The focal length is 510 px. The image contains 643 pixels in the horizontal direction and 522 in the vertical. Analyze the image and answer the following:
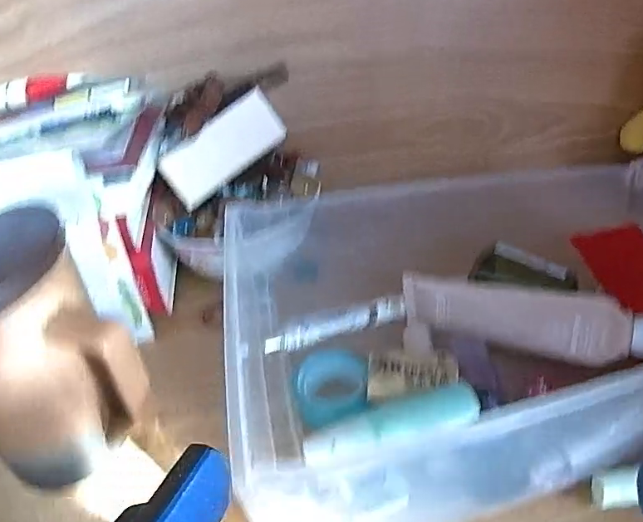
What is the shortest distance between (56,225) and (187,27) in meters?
0.18

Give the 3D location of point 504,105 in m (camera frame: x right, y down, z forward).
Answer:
(0.141, -0.127, 0.379)

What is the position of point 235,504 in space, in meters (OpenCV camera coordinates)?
(-0.043, 0.106, 0.208)

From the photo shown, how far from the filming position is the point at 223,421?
24.8 cm

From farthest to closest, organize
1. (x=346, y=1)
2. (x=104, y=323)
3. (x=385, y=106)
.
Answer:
(x=385, y=106)
(x=346, y=1)
(x=104, y=323)

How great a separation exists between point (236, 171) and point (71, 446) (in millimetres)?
174

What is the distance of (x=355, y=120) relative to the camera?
14.53 inches

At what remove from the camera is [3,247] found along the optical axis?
18.8 centimetres

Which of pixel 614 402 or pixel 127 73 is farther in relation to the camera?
pixel 127 73

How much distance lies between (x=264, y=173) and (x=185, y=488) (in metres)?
0.25

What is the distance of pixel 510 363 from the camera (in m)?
0.24

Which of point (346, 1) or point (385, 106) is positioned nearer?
point (346, 1)

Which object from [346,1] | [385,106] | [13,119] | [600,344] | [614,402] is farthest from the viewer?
[385,106]

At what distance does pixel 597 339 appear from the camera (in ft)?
0.70

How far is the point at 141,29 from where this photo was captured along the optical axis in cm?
30.9

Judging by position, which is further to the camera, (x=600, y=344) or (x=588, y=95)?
(x=588, y=95)

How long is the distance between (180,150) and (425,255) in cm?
15.5

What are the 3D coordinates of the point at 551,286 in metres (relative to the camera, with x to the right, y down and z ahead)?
(0.115, 0.012, 0.240)

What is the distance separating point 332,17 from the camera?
327 millimetres

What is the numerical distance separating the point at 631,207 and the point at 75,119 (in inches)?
13.27

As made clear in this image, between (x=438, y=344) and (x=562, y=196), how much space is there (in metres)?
0.12

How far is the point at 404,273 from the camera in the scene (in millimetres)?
298

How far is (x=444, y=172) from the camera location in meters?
0.40
